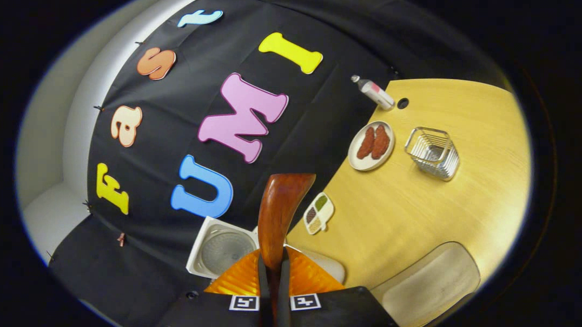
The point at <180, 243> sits 73 centimetres from the camera.
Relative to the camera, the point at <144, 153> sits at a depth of 62 centimetres.
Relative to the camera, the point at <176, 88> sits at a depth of 58 centimetres.
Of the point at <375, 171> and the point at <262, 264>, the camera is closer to the point at <262, 264>.
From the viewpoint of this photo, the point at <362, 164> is 57 centimetres away.
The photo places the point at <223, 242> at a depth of 46 centimetres.
